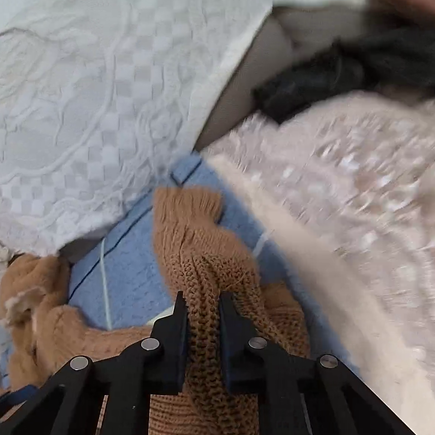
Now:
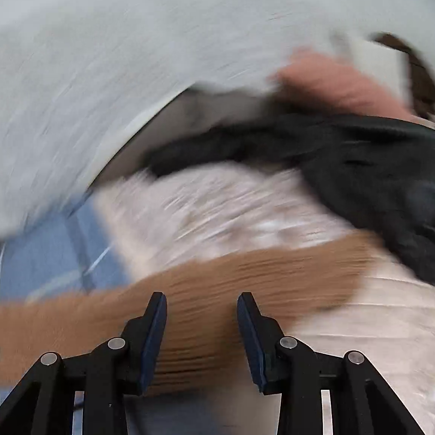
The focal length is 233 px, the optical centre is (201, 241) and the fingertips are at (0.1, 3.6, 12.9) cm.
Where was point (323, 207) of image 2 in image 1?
out of view
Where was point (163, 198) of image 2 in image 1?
[306, 152]
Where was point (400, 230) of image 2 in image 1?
out of view
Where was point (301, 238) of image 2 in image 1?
out of view
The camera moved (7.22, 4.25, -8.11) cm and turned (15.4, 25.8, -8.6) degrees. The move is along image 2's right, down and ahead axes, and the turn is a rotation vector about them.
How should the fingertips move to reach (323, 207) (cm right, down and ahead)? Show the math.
Same point in image 1: out of view, so can't triangulate
Depth ≈ 28.8 cm
Right of the camera ≈ 17.0 cm
Down from the camera ≈ -4.7 cm
From the fingertips = (right, down, depth) - fingertips = (17.0, -4.7, 28.8) - (0.1, 3.6, 12.9) = (16.9, -8.3, 15.9) cm
Between the fingers? no
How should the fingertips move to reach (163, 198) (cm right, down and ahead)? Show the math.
Same point in image 1: (306, 152)
Lens distortion: too large to triangulate
Depth ≈ 35.6 cm
Right of the camera ≈ -5.9 cm
Down from the camera ≈ -6.7 cm
From the fingertips = (right, down, depth) - fingertips = (-5.9, -6.7, 35.6) - (0.1, 3.6, 12.9) = (-6.0, -10.3, 22.7) cm
Between the fingers? no
